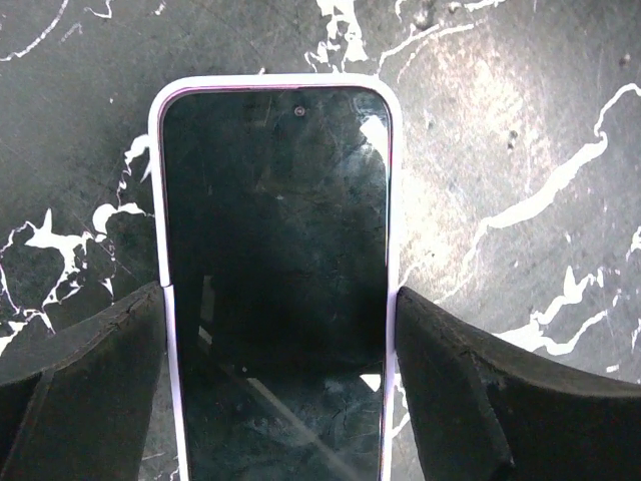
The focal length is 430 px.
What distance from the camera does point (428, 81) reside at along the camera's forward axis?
14.3 cm

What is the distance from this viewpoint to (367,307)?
0.434ft

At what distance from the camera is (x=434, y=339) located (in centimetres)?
9.8

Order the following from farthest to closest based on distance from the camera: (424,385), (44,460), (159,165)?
(159,165) > (424,385) > (44,460)

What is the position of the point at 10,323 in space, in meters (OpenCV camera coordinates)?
(-0.108, 0.029, 0.142)

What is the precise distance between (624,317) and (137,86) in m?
0.192

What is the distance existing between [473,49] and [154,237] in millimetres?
121

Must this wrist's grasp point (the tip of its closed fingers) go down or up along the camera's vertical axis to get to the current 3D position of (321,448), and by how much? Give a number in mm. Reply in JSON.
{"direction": "down", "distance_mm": 46}

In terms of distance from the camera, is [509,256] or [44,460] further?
[509,256]

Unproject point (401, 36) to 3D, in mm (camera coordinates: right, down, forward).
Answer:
(25, -65, 140)

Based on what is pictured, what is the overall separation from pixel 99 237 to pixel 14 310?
0.041 meters

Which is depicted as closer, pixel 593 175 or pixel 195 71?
pixel 195 71

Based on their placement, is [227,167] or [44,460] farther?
[227,167]

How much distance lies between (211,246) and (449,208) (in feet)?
0.271

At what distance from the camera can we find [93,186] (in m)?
0.137

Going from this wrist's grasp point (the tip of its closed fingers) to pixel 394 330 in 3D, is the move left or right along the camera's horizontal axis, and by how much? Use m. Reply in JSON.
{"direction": "right", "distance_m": 0.031}

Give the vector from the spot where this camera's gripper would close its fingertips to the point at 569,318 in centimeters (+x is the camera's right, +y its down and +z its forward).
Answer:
(10.6, 1.0, 1.9)

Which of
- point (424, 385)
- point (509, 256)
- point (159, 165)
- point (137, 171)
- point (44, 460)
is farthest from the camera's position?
point (509, 256)

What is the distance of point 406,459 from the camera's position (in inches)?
3.53

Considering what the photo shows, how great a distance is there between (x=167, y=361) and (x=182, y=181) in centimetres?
4.8

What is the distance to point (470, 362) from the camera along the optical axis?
8.4 cm

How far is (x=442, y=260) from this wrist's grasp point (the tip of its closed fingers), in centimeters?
5.9

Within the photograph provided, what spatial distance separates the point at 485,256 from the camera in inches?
6.22

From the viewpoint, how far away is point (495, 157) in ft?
0.497

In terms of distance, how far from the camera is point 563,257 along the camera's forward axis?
162mm

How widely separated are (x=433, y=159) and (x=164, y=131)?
0.087 metres

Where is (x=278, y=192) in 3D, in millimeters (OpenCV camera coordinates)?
(-12, -13, 119)
